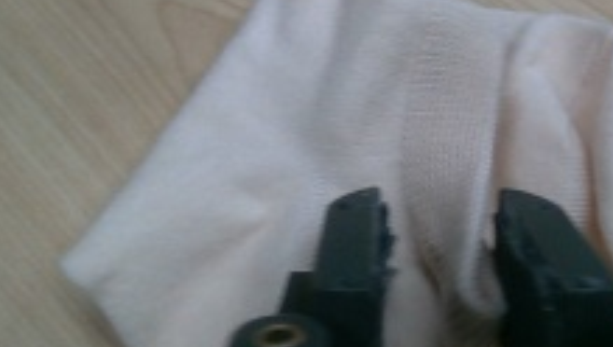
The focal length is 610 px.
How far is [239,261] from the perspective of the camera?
0.101 meters

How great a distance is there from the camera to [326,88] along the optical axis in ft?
0.385

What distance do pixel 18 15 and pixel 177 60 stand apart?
0.131 feet

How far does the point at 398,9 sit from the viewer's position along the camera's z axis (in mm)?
119

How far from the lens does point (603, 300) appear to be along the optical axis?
0.067 metres

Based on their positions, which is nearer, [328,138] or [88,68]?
[328,138]

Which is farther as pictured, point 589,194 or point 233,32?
point 233,32

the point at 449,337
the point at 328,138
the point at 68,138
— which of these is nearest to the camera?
the point at 449,337

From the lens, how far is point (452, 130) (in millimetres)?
101

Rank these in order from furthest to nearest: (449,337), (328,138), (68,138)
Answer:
1. (68,138)
2. (328,138)
3. (449,337)

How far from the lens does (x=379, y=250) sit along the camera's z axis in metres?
0.083

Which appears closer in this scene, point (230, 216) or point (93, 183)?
point (230, 216)

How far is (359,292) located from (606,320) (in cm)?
3.0

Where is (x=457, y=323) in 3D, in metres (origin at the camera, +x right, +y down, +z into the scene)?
(0.023, 0.023, 0.089)

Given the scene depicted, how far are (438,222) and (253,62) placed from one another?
51 millimetres

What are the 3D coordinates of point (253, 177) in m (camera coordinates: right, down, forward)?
(-0.009, 0.001, 0.106)

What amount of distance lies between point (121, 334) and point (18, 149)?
0.054m

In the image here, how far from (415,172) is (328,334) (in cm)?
3.9

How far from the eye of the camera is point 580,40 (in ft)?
0.374

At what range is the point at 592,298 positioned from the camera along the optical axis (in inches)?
2.64

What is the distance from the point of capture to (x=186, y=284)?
0.099m

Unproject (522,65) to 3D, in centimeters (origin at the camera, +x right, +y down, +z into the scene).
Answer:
(4.1, -2.0, 11.1)

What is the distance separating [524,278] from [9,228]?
0.321 feet
